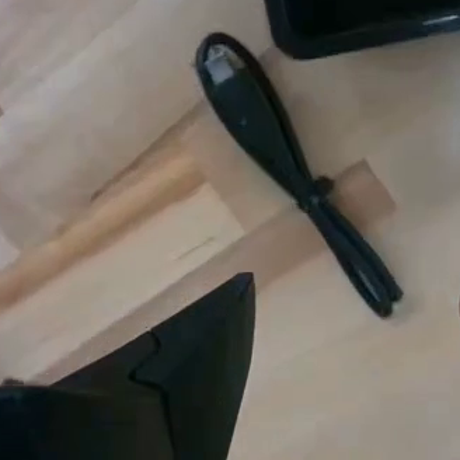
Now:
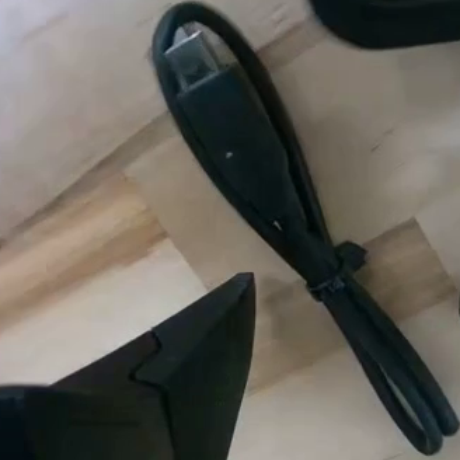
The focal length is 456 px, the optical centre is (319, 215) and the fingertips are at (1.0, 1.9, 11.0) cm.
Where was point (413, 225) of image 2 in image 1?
[364, 163]
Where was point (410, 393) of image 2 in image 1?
[372, 279]
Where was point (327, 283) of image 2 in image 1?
[310, 204]
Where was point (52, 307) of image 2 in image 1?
[133, 233]
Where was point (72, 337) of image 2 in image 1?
[146, 253]
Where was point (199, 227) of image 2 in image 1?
[227, 172]
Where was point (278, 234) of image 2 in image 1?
[277, 173]
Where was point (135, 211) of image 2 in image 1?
[185, 164]
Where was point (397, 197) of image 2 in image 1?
[352, 145]
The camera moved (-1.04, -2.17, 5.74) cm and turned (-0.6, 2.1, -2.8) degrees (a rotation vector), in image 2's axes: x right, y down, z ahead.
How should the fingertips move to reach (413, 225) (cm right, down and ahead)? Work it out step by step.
In image 1: (364, 163)
Lens distortion: small
Corrected for the turn = (364, 163) rotated by (0.6, -2.1, 2.8) degrees = (350, 160)
Parallax in y = 160 - 225 = -65 px
Pixels from centre = 160 - 215 = -55 px
Depth = (focal length * move down - pixels from centre * move ahead) / parallax = (456 * (-2.17) - (-55) * 5.74) / (-65) = (-989.52 - (-315.7)) / (-65) = -673.82 / (-65) = 10.4 cm
Right of the camera = (x - centre x) * depth / focal length = (413 - 319) * 10.4 / 456 = 2.1 cm
Down from the camera = (y - centre y) * depth / focal length = (225 - 215) * 10.4 / 456 = 0.2 cm
From the fingertips = (right, down, depth) - fingertips = (2.1, 0.2, 10.4) - (1.0, 1.9, 11.0) = (1.1, -1.7, -0.6) cm
If I closed now, would that point be between the fingertips? maybe
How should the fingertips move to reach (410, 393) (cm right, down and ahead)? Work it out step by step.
In image 1: (372, 279)
Lens distortion: small
Corrected for the turn = (372, 279) rotated by (0.6, -2.1, 2.8) degrees = (352, 276)
Parallax in y = 276 - 393 = -117 px
Pixels from centre = 276 - 215 = 61 px
Depth = (focal length * move down - pixels from centre * move ahead) / parallax = (456 * (-2.17) - 61 * 5.74) / (-117) = (-989.52 - 350.14) / (-117) = -1339.66 / (-117) = 11.5 cm
Right of the camera = (x - centre x) * depth / focal length = (410 - 319) * 11.5 / 456 = 2.3 cm
Down from the camera = (y - centre y) * depth / focal length = (393 - 215) * 11.5 / 456 = 4.5 cm
From the fingertips = (right, down, depth) - fingertips = (2.3, 4.5, 11.5) - (1.0, 1.9, 11.0) = (1.3, 2.6, 0.5) cm
If I closed now, would that point be between the fingertips? no
